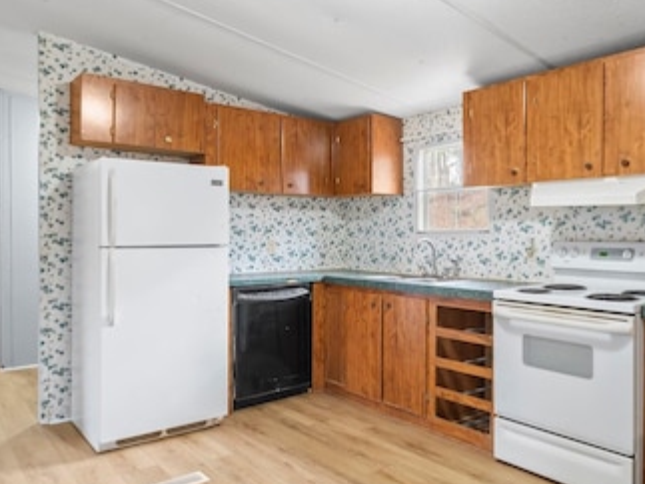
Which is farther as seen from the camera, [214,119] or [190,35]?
[214,119]

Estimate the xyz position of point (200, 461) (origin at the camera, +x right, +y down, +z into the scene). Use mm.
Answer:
(-640, 1211, 3167)

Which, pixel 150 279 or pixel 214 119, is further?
pixel 214 119

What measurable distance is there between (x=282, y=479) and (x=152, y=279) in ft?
4.61

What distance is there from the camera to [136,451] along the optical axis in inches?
133

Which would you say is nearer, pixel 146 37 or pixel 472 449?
pixel 472 449

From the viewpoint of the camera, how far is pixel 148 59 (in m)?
4.10

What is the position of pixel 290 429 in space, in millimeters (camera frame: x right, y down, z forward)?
(-173, 1200, 3575)

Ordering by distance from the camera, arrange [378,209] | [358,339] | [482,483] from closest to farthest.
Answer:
[482,483], [358,339], [378,209]

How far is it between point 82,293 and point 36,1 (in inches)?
68.4

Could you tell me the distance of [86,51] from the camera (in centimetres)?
406

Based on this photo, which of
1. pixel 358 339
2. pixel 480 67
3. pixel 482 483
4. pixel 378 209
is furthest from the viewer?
pixel 378 209

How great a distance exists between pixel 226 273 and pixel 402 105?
6.13 ft

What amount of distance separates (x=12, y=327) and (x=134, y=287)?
2.79 metres

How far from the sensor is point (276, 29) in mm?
3270

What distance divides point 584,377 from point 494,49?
73.5 inches

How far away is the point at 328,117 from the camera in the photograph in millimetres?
4814

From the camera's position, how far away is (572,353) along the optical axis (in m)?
2.47

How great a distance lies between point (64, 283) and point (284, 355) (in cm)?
157

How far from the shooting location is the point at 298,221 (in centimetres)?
496

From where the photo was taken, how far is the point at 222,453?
325cm

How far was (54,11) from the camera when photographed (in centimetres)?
355

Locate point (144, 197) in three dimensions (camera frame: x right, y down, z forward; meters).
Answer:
(-1.00, -0.27, 3.40)
